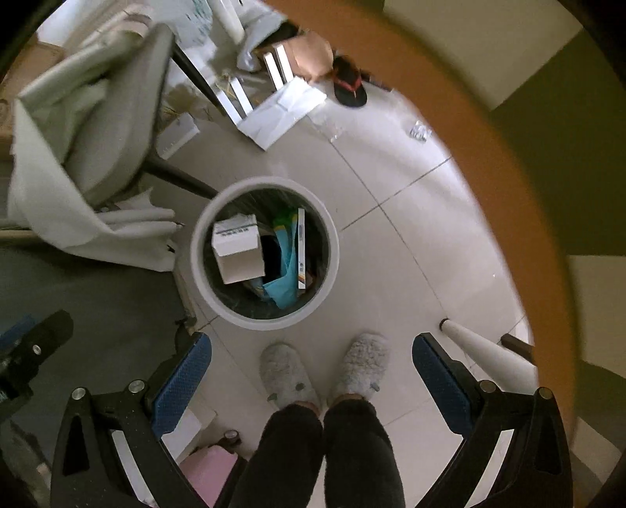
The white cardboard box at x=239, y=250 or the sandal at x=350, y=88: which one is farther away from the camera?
The sandal is farther.

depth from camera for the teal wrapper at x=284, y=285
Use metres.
Depth: 0.374 metres.

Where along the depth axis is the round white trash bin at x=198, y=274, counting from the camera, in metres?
The depth is 0.370 metres.

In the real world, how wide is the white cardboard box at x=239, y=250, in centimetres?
Looks like 7.5 centimetres.

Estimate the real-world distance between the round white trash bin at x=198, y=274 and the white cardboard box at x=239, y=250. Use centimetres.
roughly 8.9 centimetres

